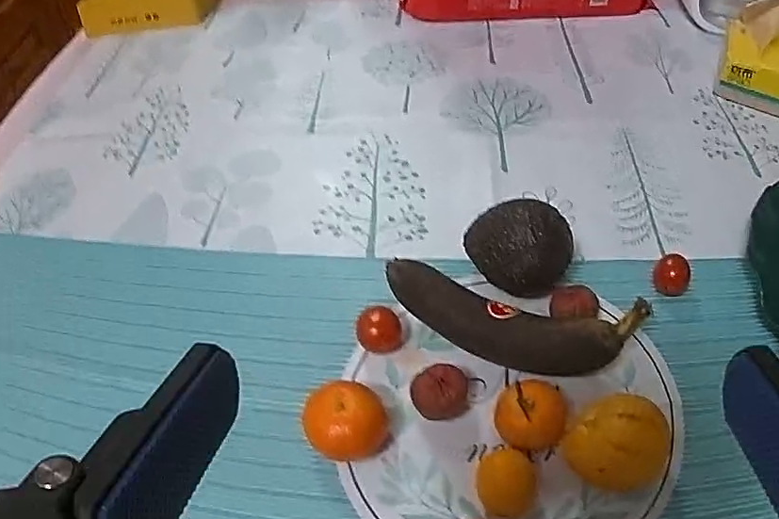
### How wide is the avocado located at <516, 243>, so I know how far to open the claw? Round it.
6 cm.

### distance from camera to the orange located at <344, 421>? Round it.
27 cm.

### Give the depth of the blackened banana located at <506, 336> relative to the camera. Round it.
32 cm.

